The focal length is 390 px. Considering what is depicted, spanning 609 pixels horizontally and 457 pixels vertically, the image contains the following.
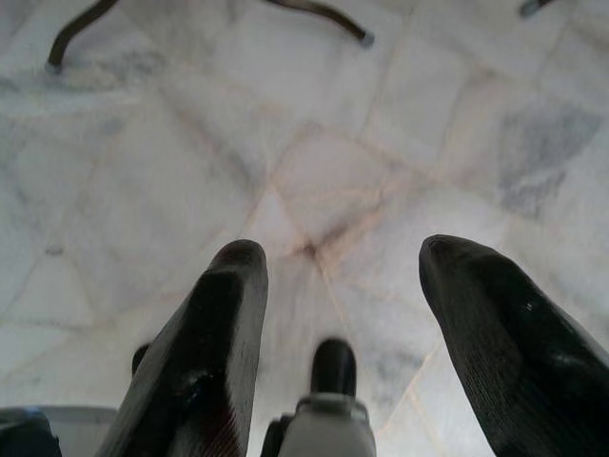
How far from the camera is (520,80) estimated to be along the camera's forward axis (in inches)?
29.91

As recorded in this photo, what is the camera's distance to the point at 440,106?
734 millimetres

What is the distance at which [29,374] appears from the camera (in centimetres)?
65.0

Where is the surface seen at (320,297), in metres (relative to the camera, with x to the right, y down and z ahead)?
(0.028, 0.123, 0.659)

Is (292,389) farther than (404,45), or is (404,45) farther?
(404,45)

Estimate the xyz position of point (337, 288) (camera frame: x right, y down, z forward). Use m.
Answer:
(0.058, 0.107, 0.661)

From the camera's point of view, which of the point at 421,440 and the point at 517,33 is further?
the point at 517,33

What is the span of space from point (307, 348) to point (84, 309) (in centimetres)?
39.6

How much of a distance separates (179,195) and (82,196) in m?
0.19

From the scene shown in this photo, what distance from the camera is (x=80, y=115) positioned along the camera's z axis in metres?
0.78

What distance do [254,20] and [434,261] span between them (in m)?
0.86

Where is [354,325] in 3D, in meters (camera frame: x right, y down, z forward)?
(0.085, 0.168, 0.647)

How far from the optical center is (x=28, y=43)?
0.83 meters

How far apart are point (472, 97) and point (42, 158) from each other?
2.785 ft

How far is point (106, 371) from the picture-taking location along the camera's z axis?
2.120 ft

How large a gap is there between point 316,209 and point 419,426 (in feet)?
1.28

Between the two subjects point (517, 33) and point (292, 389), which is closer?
point (292, 389)

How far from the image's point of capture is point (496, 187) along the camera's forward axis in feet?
2.25

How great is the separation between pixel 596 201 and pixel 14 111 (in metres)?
1.14

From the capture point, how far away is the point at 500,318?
64 millimetres

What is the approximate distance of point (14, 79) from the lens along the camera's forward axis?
0.81m
